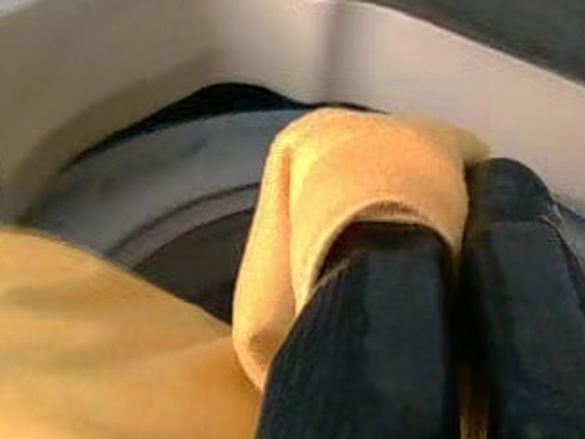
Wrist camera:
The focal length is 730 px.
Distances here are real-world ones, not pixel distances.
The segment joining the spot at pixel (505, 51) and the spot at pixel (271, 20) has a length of 0.138 m.
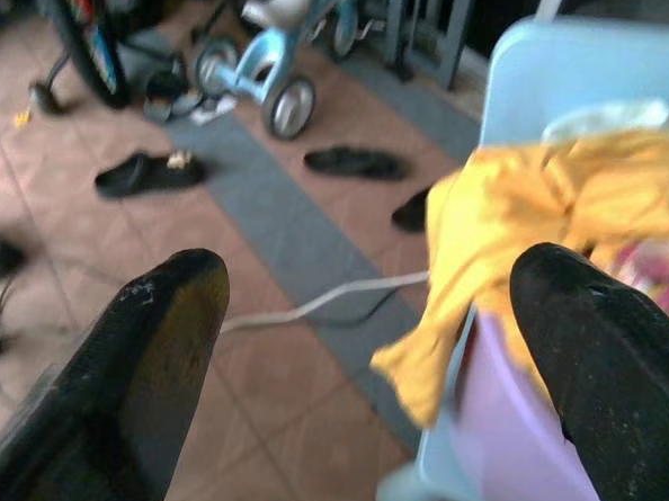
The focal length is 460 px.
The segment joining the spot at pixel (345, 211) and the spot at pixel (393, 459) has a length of 0.550 m.
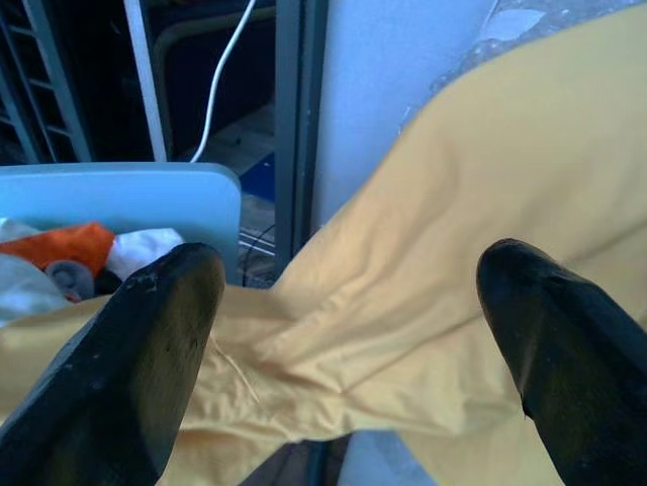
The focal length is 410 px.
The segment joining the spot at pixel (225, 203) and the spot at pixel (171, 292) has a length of 0.420 m.
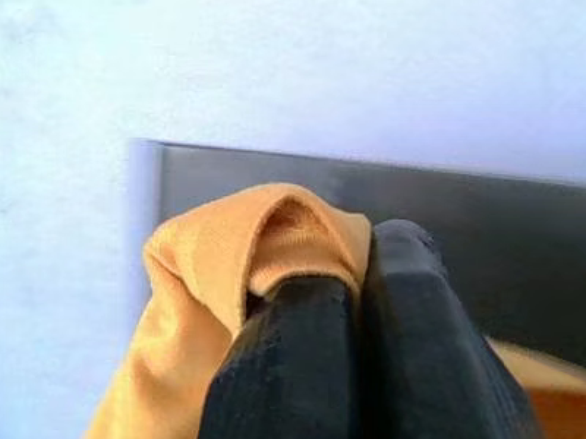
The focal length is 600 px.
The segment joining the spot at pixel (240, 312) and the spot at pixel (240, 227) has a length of 0.012 m.
